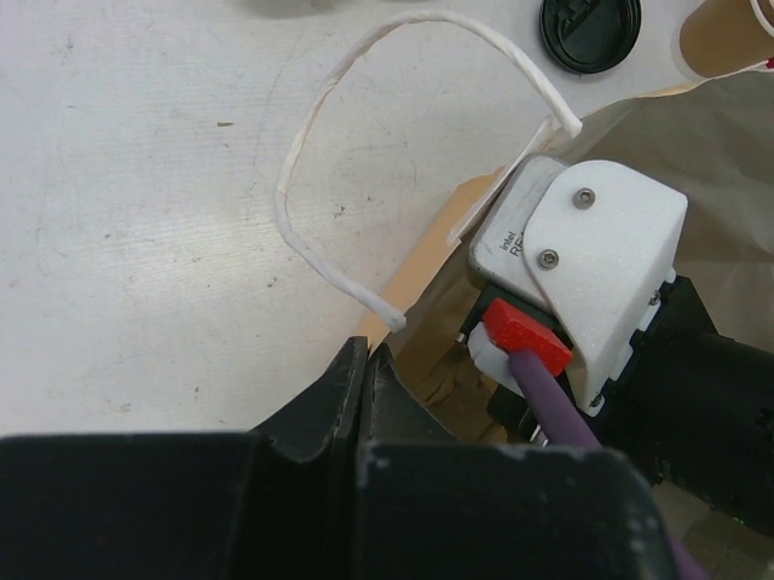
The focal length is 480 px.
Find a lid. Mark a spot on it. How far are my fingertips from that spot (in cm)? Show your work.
Where the fingertips would meet: pixel (368, 350), depth ~ 14.9 cm
Lid: pixel (589, 35), depth ~ 41.7 cm
Forward = object depth - fingertip depth = 41.7 - 14.9 = 26.8 cm
Right of the fingertips ~ 18.7 cm
Down from the fingertips ~ -24.8 cm
Total distance = sqrt(forward**2 + right**2 + down**2) = sqrt(26.8**2 + 18.7**2 + (-24.8)**2) = 41.0 cm
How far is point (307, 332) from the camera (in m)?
0.380
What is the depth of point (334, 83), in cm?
38.5
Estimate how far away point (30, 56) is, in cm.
34.7
